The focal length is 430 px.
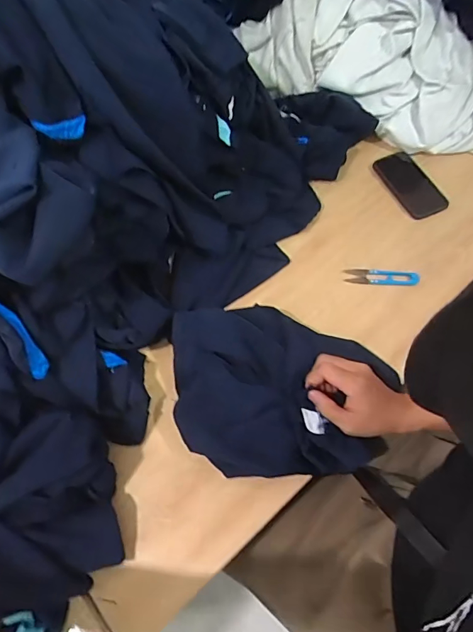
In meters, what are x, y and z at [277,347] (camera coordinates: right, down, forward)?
(0.059, 0.046, 0.617)

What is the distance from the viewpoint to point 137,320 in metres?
0.61

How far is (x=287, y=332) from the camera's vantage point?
0.64 meters

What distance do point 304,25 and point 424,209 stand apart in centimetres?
43.6

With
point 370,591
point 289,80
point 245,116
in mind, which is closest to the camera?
point 370,591

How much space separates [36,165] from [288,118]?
22.39 inches

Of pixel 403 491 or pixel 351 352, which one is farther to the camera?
pixel 351 352

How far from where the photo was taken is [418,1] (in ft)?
2.55

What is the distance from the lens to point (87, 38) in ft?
1.67

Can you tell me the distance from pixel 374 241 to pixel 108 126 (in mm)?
477

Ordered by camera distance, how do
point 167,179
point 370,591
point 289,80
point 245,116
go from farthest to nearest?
point 289,80 > point 245,116 > point 167,179 > point 370,591

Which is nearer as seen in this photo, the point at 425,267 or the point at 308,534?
the point at 308,534

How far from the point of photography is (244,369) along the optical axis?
0.59m

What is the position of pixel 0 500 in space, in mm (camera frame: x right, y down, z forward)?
(-270, 211, 488)

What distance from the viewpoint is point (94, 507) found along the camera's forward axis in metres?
0.54

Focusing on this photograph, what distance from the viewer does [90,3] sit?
515 mm

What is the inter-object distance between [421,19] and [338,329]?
602 mm

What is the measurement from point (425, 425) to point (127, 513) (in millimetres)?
415

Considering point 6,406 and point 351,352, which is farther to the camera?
point 351,352

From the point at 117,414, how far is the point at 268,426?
0.20m

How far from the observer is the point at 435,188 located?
0.80 metres

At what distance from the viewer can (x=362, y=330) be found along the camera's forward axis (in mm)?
676

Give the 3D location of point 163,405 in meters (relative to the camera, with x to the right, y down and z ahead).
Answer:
(-0.110, 0.134, 0.641)
